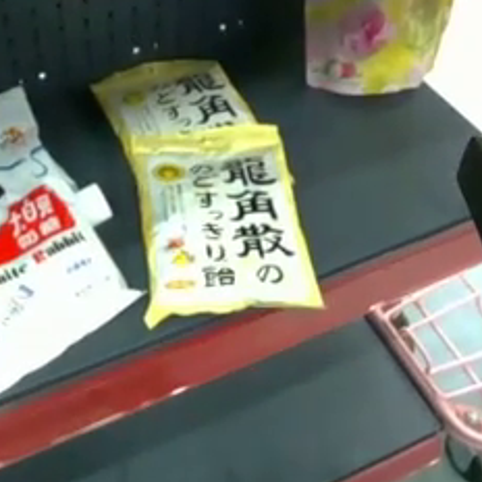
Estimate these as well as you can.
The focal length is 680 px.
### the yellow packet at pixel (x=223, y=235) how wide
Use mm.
~123mm

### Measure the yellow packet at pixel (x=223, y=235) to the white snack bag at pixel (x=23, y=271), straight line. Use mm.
~154mm

